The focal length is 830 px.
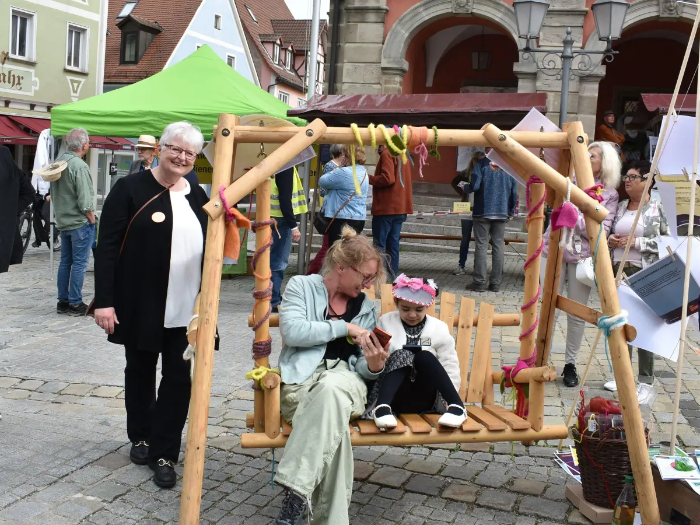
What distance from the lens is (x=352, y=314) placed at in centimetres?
407

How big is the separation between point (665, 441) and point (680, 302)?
4.01 feet

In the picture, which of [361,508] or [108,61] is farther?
[108,61]

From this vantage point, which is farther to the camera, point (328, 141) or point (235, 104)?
point (235, 104)

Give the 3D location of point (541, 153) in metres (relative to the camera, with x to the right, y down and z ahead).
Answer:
(1.02, -0.58, 4.44)

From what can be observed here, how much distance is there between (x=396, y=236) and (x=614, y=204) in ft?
14.1

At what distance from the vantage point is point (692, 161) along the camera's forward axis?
13.5 feet

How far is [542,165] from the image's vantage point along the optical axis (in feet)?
12.3

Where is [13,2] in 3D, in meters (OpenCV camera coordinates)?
(-10.76, -8.32, 26.45)

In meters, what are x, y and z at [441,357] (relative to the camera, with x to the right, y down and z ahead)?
(0.46, 0.47, 4.12)

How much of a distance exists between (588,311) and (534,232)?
67cm

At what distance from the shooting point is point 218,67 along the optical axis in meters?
11.1

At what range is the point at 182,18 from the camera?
39.2 meters

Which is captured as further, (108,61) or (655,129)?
(108,61)

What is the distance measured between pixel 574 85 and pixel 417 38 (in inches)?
140

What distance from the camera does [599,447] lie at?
3.72 meters

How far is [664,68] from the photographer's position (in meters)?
18.4

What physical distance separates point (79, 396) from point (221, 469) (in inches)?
65.9

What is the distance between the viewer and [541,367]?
12.9 feet

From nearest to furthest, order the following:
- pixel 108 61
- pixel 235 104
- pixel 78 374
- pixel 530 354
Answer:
pixel 530 354, pixel 78 374, pixel 235 104, pixel 108 61

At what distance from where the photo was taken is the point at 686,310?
12.7 feet

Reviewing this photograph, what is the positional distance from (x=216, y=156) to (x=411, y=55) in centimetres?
1452

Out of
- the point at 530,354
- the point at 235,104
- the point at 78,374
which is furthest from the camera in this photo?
the point at 235,104
